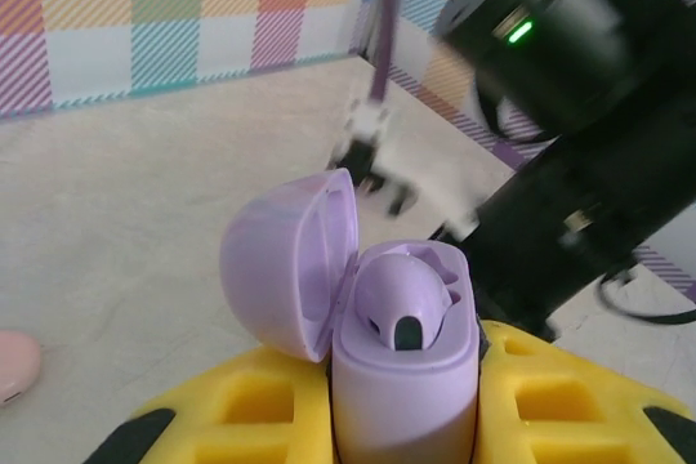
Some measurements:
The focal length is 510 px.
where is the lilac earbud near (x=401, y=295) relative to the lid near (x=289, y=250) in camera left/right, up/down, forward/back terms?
1.4 cm right, then 0.6 cm down, then 0.3 cm forward
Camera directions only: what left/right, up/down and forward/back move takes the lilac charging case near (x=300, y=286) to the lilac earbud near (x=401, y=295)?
1.3 cm right, then 0.1 cm down, then 0.1 cm forward
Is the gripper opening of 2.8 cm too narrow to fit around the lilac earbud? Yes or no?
no
